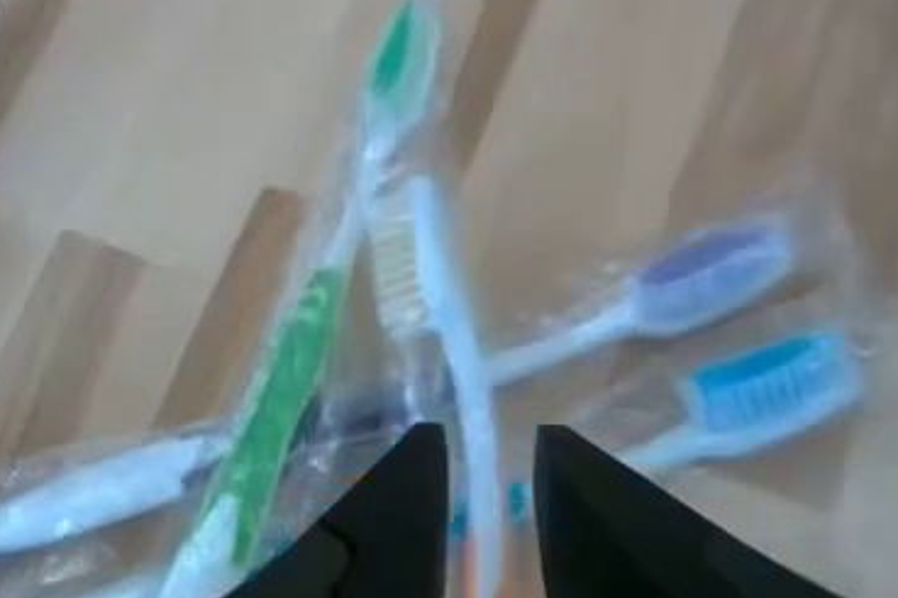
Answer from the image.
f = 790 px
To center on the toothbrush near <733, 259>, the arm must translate right.
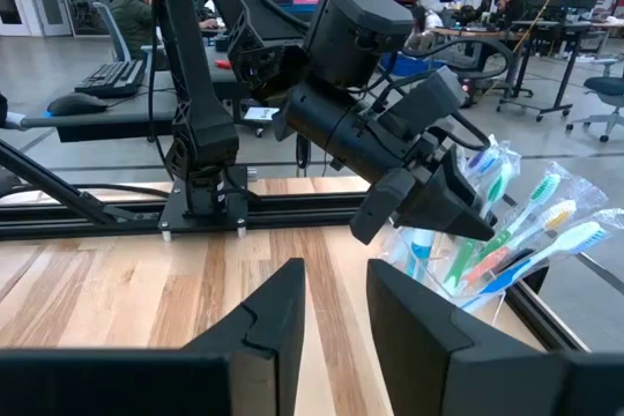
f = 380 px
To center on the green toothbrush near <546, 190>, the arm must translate right.
